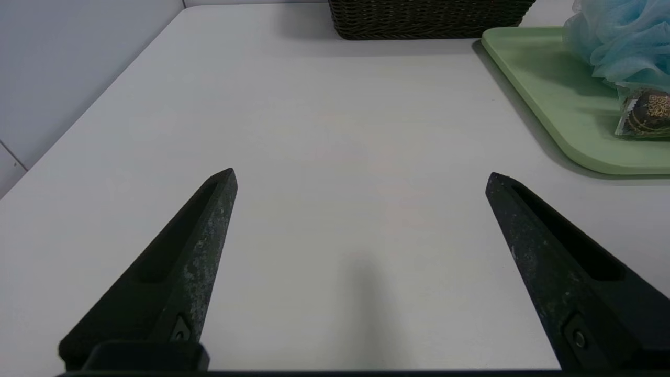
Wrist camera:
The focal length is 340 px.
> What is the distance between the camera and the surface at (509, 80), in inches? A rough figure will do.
14 in
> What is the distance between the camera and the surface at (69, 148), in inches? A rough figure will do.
11 in
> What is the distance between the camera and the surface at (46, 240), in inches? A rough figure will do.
9 in
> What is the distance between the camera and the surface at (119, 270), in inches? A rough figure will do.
8 in
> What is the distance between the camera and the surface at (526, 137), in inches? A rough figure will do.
11 in
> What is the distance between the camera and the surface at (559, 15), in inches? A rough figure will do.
19 in
